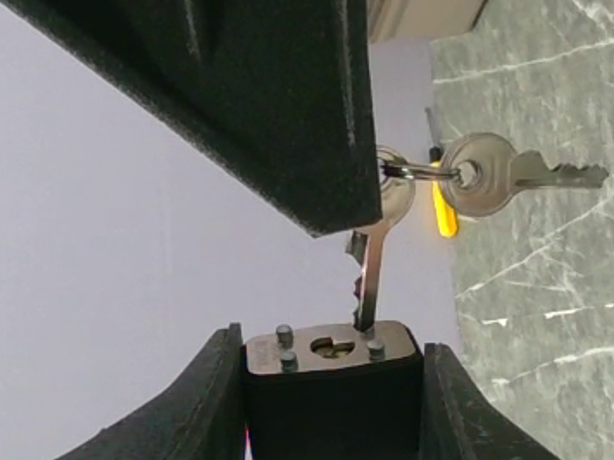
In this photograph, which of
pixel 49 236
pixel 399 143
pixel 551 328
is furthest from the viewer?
pixel 399 143

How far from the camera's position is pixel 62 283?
0.69m

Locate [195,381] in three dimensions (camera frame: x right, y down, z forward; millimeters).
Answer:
(-17, 23, 114)

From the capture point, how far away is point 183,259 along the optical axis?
0.73m

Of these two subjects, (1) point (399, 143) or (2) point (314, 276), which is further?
(1) point (399, 143)

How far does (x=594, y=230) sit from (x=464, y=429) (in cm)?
53.0

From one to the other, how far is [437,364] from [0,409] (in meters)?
0.62

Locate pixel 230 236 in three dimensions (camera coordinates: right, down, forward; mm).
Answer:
(-74, 8, 744)

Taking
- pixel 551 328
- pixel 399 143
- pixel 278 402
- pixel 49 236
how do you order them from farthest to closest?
1. pixel 399 143
2. pixel 49 236
3. pixel 551 328
4. pixel 278 402

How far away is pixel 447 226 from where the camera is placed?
31.35 inches

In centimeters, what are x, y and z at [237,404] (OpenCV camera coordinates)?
(-1.0, 2.4, 10.4)

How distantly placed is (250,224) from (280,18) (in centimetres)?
64.7

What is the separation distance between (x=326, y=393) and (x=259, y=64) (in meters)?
0.06

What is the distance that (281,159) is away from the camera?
0.11 metres

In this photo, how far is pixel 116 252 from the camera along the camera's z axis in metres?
0.71

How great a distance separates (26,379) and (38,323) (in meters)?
0.05

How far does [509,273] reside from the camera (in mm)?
697

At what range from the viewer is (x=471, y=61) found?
0.76 metres

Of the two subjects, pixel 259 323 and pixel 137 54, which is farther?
pixel 259 323

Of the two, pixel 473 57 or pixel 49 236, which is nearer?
pixel 49 236

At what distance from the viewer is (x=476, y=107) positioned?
74.7 cm

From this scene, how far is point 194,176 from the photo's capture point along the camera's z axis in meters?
0.74

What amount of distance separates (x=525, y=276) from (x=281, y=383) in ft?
1.91
